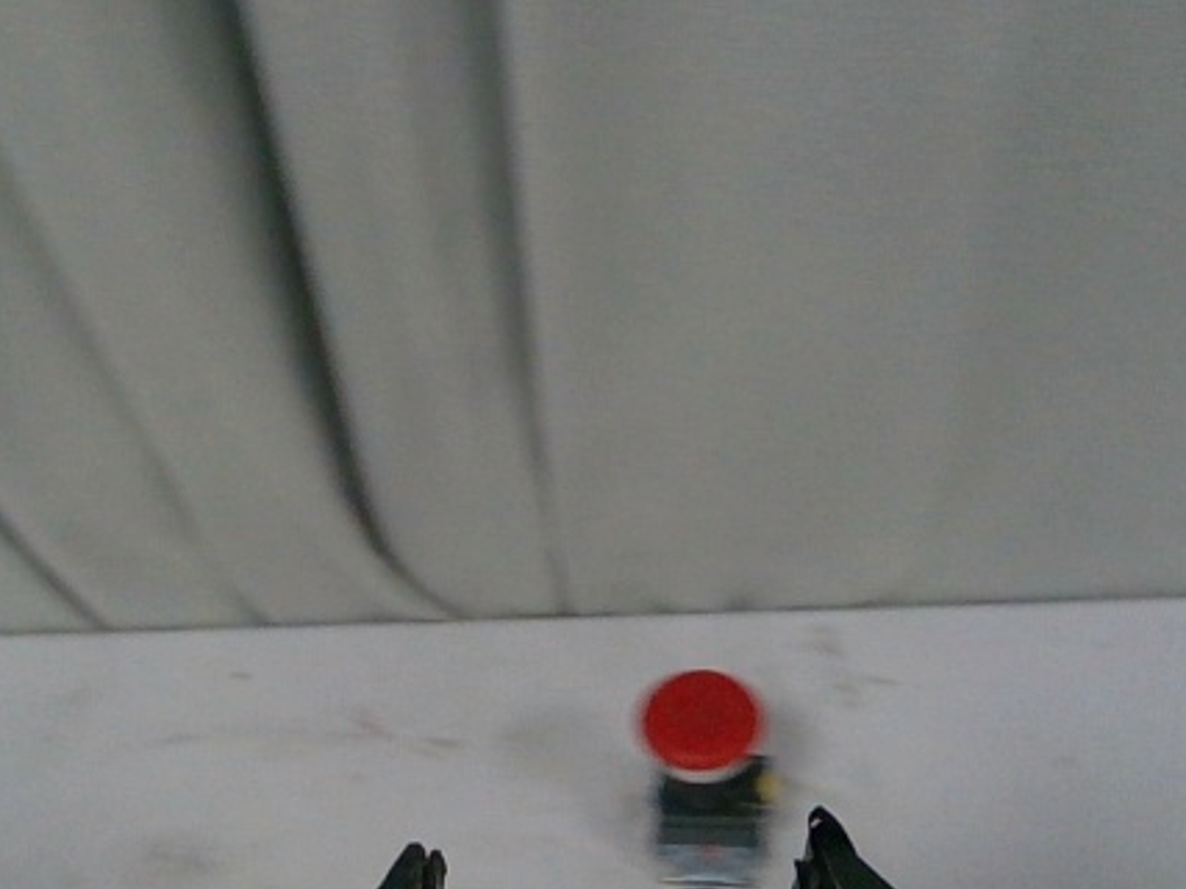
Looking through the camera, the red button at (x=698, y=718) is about 33.8cm away.
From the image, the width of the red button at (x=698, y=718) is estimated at 3.6cm.
